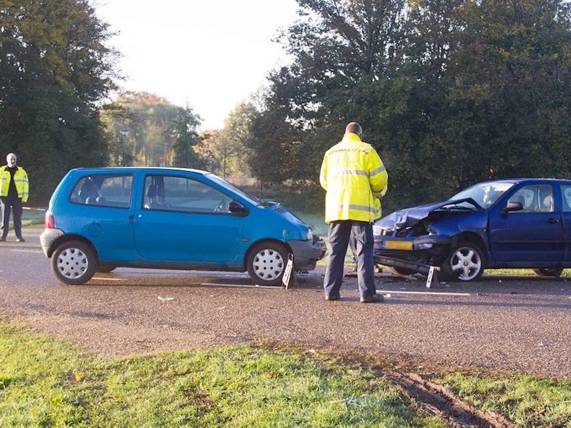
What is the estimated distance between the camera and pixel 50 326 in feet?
22.4

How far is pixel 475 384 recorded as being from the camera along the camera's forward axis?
186 inches

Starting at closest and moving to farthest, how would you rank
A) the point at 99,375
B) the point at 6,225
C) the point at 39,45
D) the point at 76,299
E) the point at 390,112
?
the point at 99,375 → the point at 76,299 → the point at 6,225 → the point at 390,112 → the point at 39,45

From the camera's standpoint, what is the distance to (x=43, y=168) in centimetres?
3856

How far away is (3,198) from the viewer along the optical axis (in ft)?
51.8

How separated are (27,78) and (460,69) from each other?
2333cm

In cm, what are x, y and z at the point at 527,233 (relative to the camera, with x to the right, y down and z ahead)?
(364, 30, 1033)

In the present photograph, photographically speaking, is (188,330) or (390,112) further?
(390,112)

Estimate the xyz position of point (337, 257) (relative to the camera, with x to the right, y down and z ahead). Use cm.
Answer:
(62, 52, 829)

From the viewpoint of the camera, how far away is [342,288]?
9.38m

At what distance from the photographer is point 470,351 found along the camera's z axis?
5774 millimetres

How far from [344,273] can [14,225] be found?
889 centimetres

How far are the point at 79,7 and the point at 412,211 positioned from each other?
37.8m

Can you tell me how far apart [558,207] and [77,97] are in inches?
1446

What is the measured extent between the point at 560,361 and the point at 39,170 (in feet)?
120

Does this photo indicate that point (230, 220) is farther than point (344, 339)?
Yes

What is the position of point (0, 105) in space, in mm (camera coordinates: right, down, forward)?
(-15418, -5887, 38340)

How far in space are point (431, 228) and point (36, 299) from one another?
17.8 feet

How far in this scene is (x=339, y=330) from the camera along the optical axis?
6.63 meters

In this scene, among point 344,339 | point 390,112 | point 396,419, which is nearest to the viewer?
point 396,419

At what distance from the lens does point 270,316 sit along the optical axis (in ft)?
24.0

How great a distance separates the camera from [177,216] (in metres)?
9.46

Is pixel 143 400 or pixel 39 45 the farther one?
pixel 39 45
